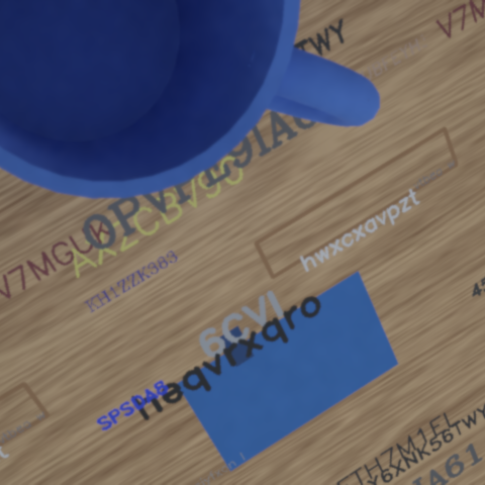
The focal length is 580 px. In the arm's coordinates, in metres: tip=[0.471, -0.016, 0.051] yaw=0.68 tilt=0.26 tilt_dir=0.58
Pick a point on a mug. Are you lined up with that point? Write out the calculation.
Mug: at (118, 84)
Spot straight below the gripper: (99, 277)
Offset right in the picture ≈ 0.007 m
Offset up in the picture ≈ 0.059 m
Picture right, in the arm's axes = (cos(yaw), sin(yaw)) = (cos(0.68), sin(0.68)) = (0.778, 0.629)
Picture up, in the arm's axes = (-sin(yaw), cos(yaw)) = (-0.629, 0.778)
Move = offset right × picture right + offset up × picture up = 0.007 × (0.778, 0.629) + 0.059 × (-0.629, 0.778) = (-0.032, 0.050) m
New position = tip + move = (0.471, -0.016) + (-0.032, 0.050) = (0.439, 0.034) m
Distance to move = √((-0.032)² + 0.050²) = 0.059 m
Lined up (within 0.02 m)? 0.059 ≥ 0.02, so no
